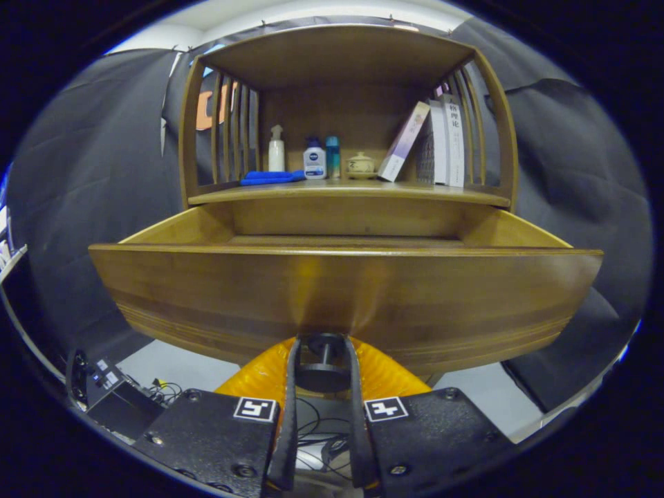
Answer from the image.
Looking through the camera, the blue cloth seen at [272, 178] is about 20 in away.
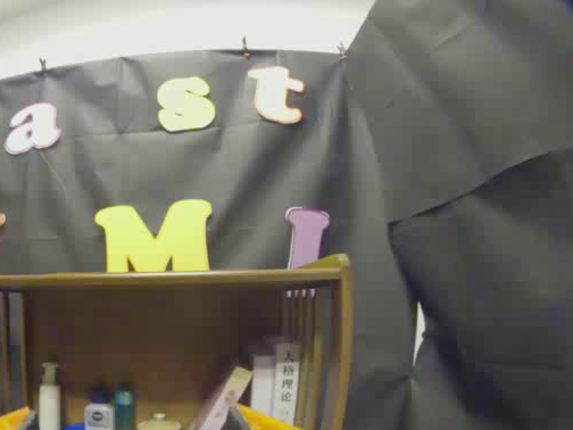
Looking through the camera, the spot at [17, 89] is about 44 in away.
